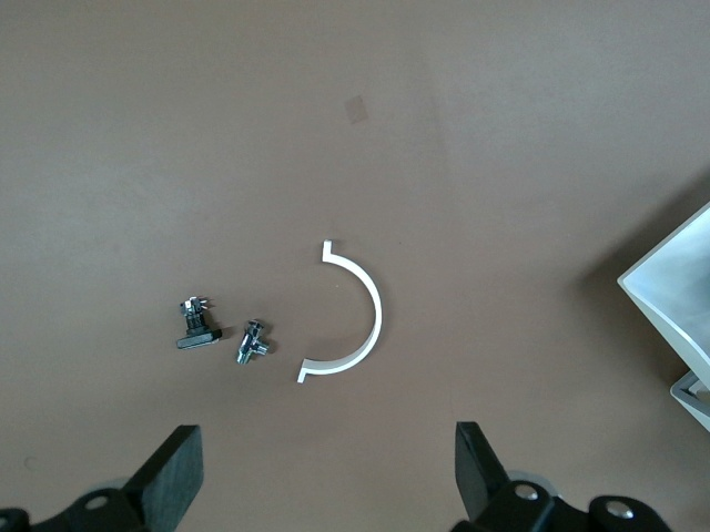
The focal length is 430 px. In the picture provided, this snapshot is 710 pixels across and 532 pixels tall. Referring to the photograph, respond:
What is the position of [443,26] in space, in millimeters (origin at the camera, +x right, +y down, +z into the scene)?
(101, -293, 510)

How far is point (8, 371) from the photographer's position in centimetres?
60.7

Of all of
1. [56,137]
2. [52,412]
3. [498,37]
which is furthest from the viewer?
[52,412]

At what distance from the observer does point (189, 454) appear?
0.140 meters

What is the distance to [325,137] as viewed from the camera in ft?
1.763

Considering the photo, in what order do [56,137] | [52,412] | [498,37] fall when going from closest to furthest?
[498,37] < [56,137] < [52,412]

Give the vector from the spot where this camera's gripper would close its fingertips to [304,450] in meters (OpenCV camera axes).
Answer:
(-0.067, 0.197, 0.453)

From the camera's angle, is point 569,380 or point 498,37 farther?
point 569,380

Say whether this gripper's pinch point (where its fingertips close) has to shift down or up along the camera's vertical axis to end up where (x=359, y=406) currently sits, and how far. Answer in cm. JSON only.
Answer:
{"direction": "down", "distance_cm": 12.8}

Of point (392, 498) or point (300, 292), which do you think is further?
point (392, 498)

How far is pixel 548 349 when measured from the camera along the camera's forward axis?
0.581 meters

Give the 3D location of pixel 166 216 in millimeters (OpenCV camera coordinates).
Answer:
(-251, -71, 561)

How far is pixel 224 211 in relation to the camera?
21.95 inches

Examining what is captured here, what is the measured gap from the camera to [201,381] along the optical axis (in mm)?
602

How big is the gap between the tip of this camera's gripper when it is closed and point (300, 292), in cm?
41.7

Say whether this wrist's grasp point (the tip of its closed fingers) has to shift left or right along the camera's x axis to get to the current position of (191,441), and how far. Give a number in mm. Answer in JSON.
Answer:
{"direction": "left", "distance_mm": 45}

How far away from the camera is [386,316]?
1.895 feet

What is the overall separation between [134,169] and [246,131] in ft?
0.508

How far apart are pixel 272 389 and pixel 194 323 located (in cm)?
14.1

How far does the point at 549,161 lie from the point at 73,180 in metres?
0.611

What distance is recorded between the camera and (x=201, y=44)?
0.521m

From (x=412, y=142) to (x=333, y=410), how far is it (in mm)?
378

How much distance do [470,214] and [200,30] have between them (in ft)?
1.322

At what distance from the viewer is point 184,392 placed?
0.606 meters

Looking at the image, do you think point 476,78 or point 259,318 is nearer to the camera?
point 476,78

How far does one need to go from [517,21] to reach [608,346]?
43.2cm

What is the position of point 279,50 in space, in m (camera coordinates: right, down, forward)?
(-0.097, -0.268, 0.520)
